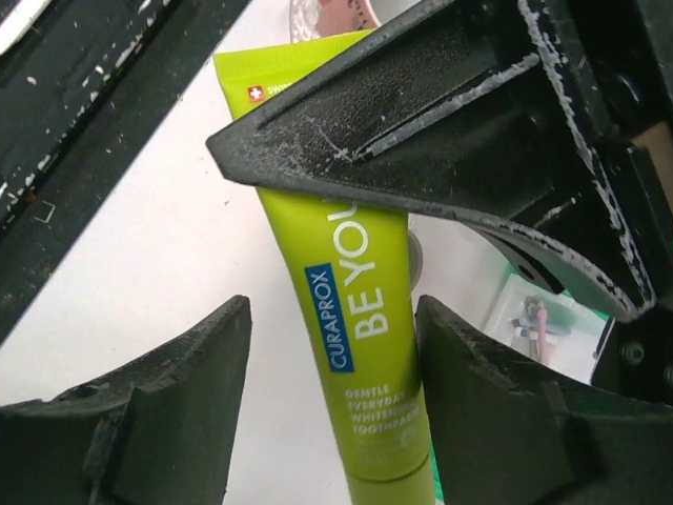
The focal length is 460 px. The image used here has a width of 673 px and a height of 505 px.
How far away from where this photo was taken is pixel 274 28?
0.340 metres

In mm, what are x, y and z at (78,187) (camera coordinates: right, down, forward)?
(-172, -43, 300)

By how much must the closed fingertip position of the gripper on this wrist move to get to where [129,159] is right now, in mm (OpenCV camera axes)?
(-141, -81, 162)

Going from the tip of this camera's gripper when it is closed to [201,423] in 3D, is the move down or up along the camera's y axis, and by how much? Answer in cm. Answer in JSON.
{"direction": "down", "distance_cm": 1.8}

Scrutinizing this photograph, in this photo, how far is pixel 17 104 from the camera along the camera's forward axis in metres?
0.271

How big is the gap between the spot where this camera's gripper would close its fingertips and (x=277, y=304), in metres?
0.237

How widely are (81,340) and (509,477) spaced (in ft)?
1.046

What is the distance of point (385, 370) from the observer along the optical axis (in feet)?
0.418

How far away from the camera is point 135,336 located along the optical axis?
1.083 ft

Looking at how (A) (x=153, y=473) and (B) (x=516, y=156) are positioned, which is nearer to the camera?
(A) (x=153, y=473)

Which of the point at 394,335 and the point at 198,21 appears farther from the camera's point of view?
the point at 198,21

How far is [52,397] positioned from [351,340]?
28.4 cm

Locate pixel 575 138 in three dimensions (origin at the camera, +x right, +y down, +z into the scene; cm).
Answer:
(5.7, -2.7, 10.7)

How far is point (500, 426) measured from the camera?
0.241ft

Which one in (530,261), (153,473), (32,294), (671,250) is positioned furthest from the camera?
(32,294)

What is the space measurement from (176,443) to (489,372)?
0.057m

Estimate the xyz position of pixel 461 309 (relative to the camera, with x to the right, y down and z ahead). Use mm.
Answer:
(134, 62, 486)

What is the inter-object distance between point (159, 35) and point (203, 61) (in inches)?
1.28

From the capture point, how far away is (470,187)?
0.388ft

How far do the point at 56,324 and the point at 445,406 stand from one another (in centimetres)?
29.2

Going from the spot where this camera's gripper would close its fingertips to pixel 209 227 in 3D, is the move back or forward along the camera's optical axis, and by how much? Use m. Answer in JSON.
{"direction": "forward", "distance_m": 0.193}

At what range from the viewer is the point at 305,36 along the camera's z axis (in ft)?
1.148

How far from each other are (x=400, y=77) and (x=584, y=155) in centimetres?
4.8

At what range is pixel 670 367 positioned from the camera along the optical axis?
14.5 cm

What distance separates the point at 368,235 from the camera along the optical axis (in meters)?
0.120

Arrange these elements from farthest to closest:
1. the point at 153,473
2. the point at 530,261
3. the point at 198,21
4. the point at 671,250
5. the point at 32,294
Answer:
the point at 198,21
the point at 32,294
the point at 530,261
the point at 671,250
the point at 153,473

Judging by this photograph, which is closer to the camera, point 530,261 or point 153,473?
point 153,473
